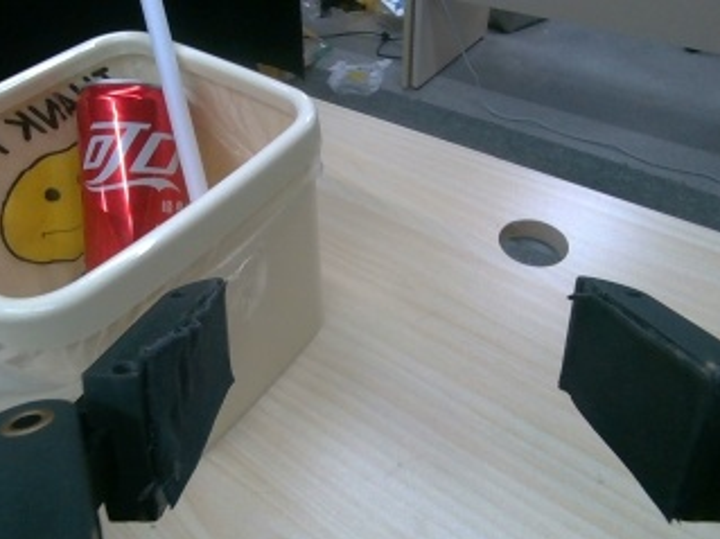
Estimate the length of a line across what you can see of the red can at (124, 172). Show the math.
Real size ≈ 4.8 cm
Edges: (83, 175), (179, 169)
Apparent size = √((179 - 83)² + (175 - 169)²) = 96 px
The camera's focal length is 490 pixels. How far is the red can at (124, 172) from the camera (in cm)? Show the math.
Distance = focal length · real size / apparent size = 490 · 4.8 / 96 = 24.5 cm
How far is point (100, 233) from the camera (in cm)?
25.0
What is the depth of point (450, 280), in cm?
33.8
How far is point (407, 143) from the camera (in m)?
0.454
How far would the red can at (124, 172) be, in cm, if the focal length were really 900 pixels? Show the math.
Distance = focal length · real size / apparent size = 900 · 4.8 / 96 = 45.0 cm
